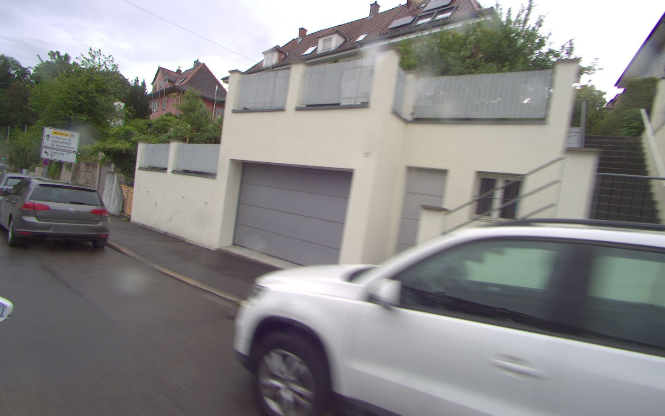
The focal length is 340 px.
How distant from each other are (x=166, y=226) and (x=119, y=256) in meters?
3.78

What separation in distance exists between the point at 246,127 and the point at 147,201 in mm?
5837

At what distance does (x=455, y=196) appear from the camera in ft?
22.7

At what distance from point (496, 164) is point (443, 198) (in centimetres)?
120

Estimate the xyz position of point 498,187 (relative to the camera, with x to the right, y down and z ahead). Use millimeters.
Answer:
(3236, -391, 6675)

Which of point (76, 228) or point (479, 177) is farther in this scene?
point (76, 228)

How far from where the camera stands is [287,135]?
8022 mm

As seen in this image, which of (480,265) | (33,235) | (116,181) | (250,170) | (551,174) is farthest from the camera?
(116,181)

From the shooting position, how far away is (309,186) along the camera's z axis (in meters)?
8.11

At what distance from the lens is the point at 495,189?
264 inches

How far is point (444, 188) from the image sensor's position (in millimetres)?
7221

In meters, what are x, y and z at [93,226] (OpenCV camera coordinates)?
(-5.33, 0.40, 7.65)

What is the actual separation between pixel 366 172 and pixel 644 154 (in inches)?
277

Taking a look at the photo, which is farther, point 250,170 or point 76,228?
point 250,170

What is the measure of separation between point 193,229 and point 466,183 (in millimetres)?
7606

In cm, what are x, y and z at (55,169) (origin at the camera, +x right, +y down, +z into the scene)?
(-2618, -353, 3263)

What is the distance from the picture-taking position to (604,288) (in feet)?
5.33

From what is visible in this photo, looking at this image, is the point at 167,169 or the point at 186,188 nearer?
the point at 186,188

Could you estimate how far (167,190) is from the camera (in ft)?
36.8

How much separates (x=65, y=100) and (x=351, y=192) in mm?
34870

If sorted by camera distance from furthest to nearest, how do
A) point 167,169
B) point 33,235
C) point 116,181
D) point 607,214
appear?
point 116,181
point 167,169
point 33,235
point 607,214

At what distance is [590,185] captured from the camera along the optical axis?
4.77 m

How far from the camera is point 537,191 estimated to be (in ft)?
17.2
